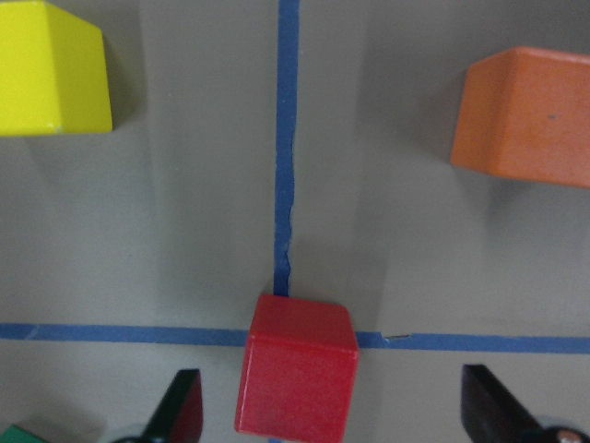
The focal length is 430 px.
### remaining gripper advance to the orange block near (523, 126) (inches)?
0.5 inches in the pointing direction.

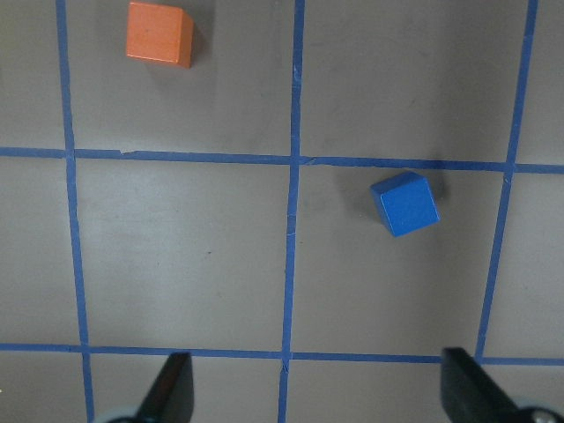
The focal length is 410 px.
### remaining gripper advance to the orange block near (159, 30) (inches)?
9.3 inches in the pointing direction.

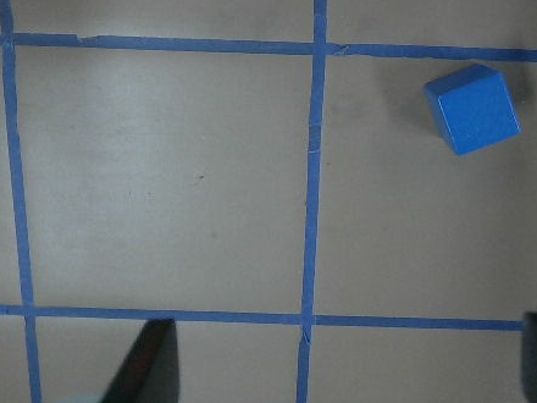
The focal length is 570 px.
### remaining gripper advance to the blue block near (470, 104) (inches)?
10.0 inches in the pointing direction.

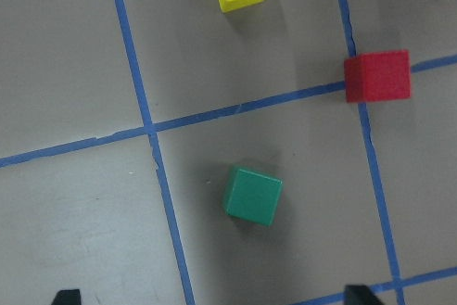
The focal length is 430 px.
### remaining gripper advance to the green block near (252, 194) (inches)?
11.0 inches in the pointing direction.

